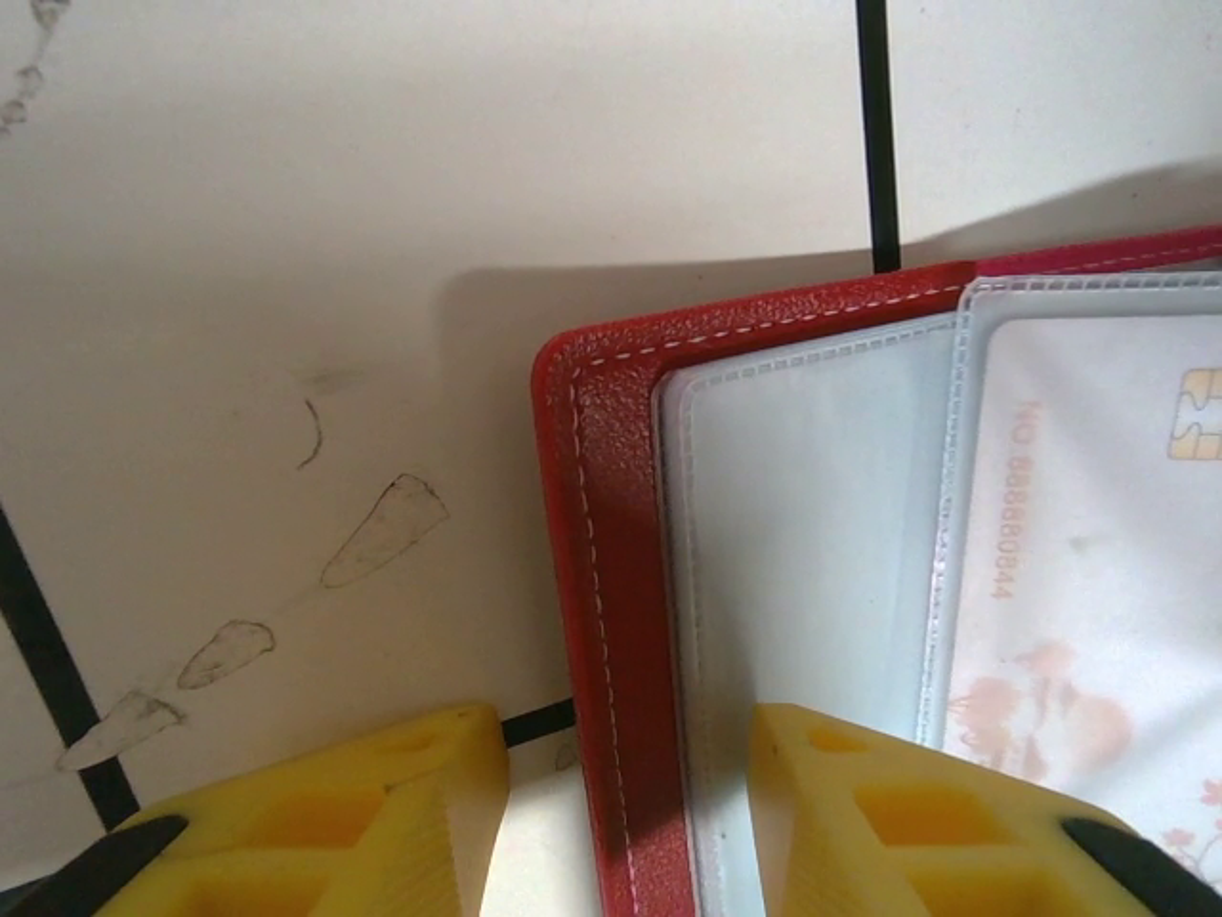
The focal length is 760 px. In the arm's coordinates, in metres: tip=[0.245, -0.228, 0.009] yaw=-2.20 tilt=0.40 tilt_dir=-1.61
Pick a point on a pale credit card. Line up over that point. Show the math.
Pale credit card: at (1089, 629)
Where the gripper would land: (618, 738)
Error right in the image ≈ 0.066 m
Error up in the image ≈ 0.008 m
Image right, in the arm's axes = (cos(yaw), sin(yaw)) = (cos(-2.20), sin(-2.20)) = (-0.589, -0.808)
Image up, in the arm's axes = (-sin(yaw), cos(yaw)) = (0.808, -0.589)
Move = error right · image right + error up · image up = 0.066 · (-0.589, -0.808) + 0.008 · (0.808, -0.589) = (-0.032, -0.058) m
Target = tip + move = (0.245, -0.228) + (-0.032, -0.058) = (0.213, -0.286) m
Length of the move = √((-0.032)² + (-0.058)²) = 0.066 m
Lined up to begin with (within 0.02 m)? 0.066 ≥ 0.02, so no
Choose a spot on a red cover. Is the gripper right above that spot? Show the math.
Red cover: at (596, 373)
Where the gripper would land: (618, 738)
Error right in the image ≈ -0.005 m
Error up in the image ≈ 0.046 m
Image right, in the arm's axes = (cos(yaw), sin(yaw)) = (cos(-2.20), sin(-2.20)) = (-0.589, -0.808)
Image up, in the arm's axes = (-sin(yaw), cos(yaw)) = (0.808, -0.589)
Move = error right · image right + error up · image up = -0.005 · (-0.589, -0.808) + 0.046 · (0.808, -0.589) = (0.040, -0.023) m
Target = tip + move = (0.245, -0.228) + (0.040, -0.023) = (0.285, -0.251) m
Length of the move = √(0.040² + (-0.023)²) = 0.046 m
Lined up (within 0.02 m)? 0.046 ≥ 0.02, so no
